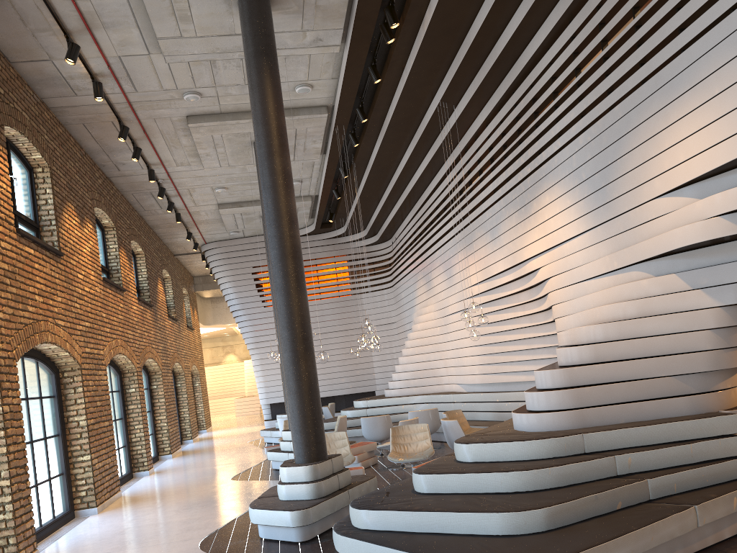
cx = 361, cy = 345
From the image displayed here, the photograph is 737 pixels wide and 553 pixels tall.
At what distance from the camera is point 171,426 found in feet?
54.3

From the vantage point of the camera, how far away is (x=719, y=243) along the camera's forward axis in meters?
5.50

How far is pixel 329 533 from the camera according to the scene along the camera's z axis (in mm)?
6624

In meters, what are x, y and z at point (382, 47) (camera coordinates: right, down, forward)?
(0.30, -4.17, 8.91)

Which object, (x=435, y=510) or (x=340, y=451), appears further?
(x=340, y=451)

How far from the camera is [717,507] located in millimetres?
4747

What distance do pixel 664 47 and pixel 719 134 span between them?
1212 millimetres

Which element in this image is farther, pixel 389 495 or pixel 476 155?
pixel 476 155

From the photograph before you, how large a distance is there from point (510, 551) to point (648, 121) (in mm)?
4136

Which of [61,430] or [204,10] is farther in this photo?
[61,430]

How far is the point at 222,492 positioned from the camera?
996 cm

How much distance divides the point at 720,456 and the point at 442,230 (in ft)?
27.9

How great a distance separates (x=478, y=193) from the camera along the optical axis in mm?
10687

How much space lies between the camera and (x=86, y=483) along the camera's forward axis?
31.2ft

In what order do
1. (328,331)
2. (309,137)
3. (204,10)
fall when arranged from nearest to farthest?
(204,10) → (309,137) → (328,331)

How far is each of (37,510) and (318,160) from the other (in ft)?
27.4

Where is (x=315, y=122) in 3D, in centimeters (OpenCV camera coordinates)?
(-79, -388, 1107)

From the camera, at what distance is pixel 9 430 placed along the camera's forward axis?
6.82m

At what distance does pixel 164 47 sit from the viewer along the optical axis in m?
8.03

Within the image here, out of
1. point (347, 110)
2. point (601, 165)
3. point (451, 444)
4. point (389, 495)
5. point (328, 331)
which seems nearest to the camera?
point (389, 495)

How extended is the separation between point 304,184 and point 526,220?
298 inches

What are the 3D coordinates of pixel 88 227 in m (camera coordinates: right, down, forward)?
(-4.70, -2.02, 10.92)

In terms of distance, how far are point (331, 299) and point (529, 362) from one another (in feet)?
32.8
